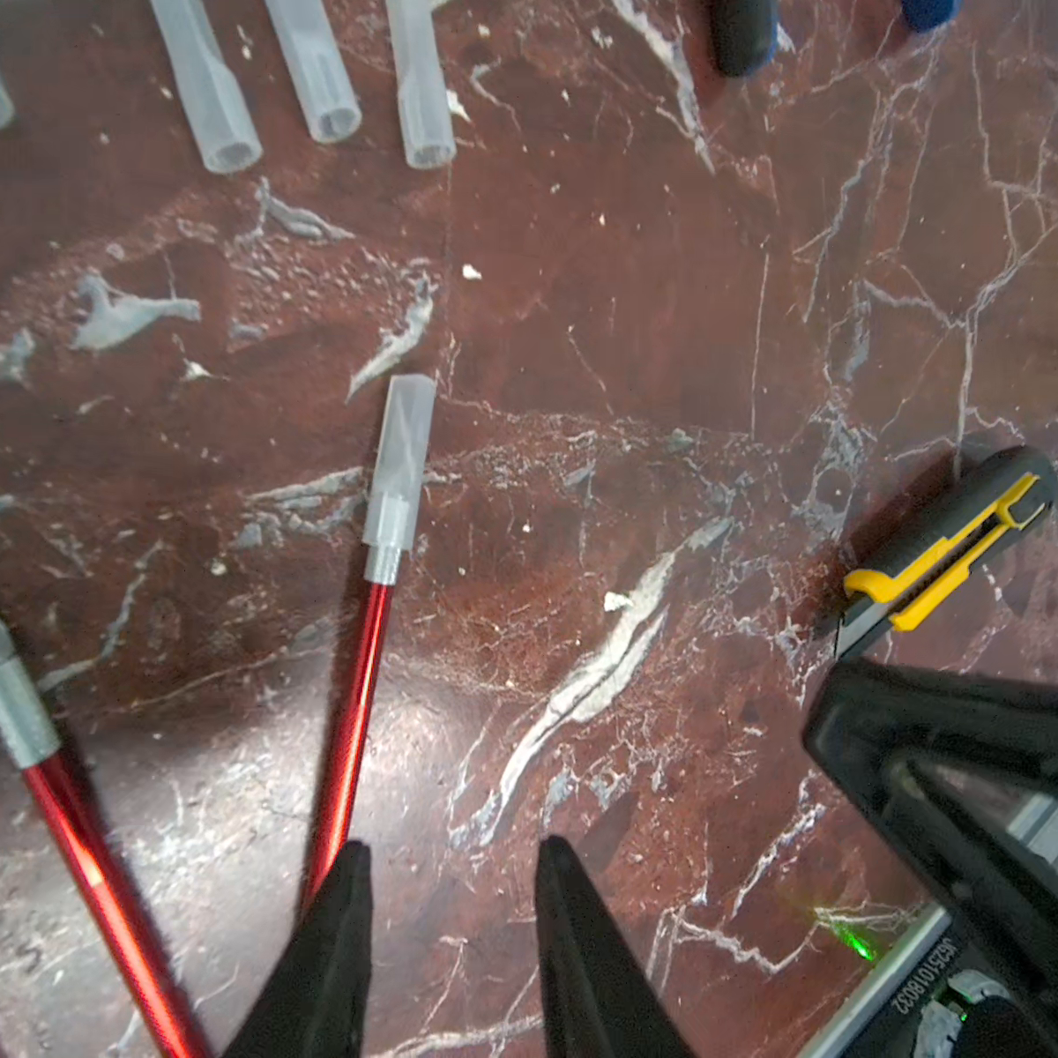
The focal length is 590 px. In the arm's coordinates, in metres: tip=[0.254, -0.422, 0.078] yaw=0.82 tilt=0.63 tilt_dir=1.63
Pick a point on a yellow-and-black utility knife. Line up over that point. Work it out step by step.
Yellow-and-black utility knife: pixel (993, 509)
Spot straight below the gripper: (346, 738)
Offset right in the picture: about 0.266 m
Offset up in the picture: about 0.052 m
Picture right, in the arm's axes = (cos(yaw), sin(yaw)) = (cos(0.82), sin(0.82)) = (0.682, 0.731)
Picture up, in the arm's axes = (-sin(yaw), cos(yaw)) = (-0.731, 0.682)
Move = offset right * picture right + offset up * picture up = 0.266 * (0.682, 0.731) + 0.052 * (-0.731, 0.682) = (0.143, 0.230) m
New position = tip + move = (0.254, -0.422) + (0.143, 0.230) = (0.397, -0.192) m
Length of the move = sqrt(0.143^2 + 0.230^2) = 0.271 m
Already lined up (within 0.02 m)? 0.271 >= 0.02, so no
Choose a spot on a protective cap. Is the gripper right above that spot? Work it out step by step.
Protective cap: pixel (398, 472)
Spot straight below the gripper: (346, 738)
Offset right in the picture: about 0.016 m
Offset up in the picture: about 0.062 m
Picture right, in the arm's axes = (cos(yaw), sin(yaw)) = (cos(0.82), sin(0.82)) = (0.682, 0.731)
Picture up, in the arm's axes = (-sin(yaw), cos(yaw)) = (-0.731, 0.682)
Move = offset right * picture right + offset up * picture up = 0.016 * (0.682, 0.731) + 0.062 * (-0.731, 0.682) = (-0.034, 0.054) m
New position = tip + move = (0.254, -0.422) + (-0.034, 0.054) = (0.220, -0.368) m
Length of the move = sqrt((-0.034)^2 + 0.054^2) = 0.064 m
Lined up (within 0.02 m)? 0.064 >= 0.02, so no
